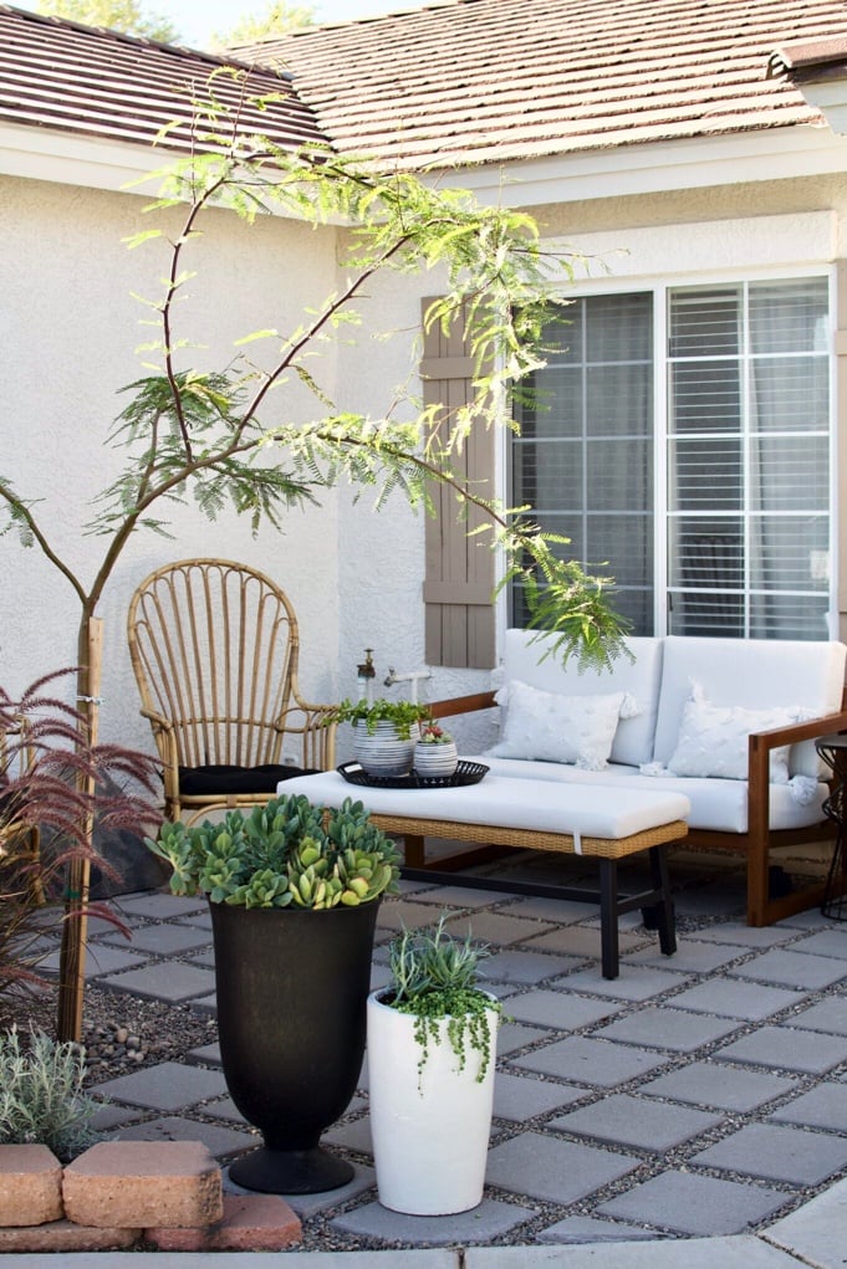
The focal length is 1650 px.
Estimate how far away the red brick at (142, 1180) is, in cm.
325.2
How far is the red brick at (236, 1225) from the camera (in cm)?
324.8
